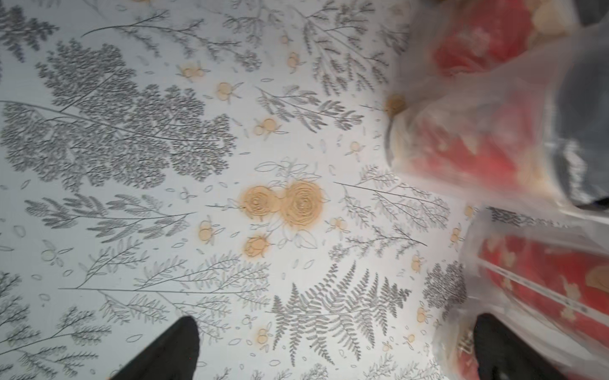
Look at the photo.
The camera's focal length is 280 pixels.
Question: In terms of distance to the camera, which is greater: the point at (x=533, y=132) or the point at (x=231, y=263)?
Answer: the point at (x=231, y=263)

Question: In terms of distance to the camera, which is greater: the point at (x=224, y=269) or the point at (x=393, y=316)?
Answer: the point at (x=393, y=316)

Question: How far is the point at (x=224, y=269) located from the point at (x=295, y=146)? A rough figure will do.
Answer: 123 millimeters

Question: Taking depth into account, what's the distance between the point at (x=394, y=3) and the point at (x=192, y=269)? A rough figure will do.
Answer: 317 millimeters

Question: What's the 3D distance the point at (x=393, y=316) to the point at (x=231, y=263)? A rough figure will do.
Answer: 189 millimeters

Question: distance camera the point at (x=192, y=269)
A rough figure will do.
Answer: 263 millimeters

Question: Range to the point at (x=394, y=3)? A rough figure will do.
Answer: 284 millimeters

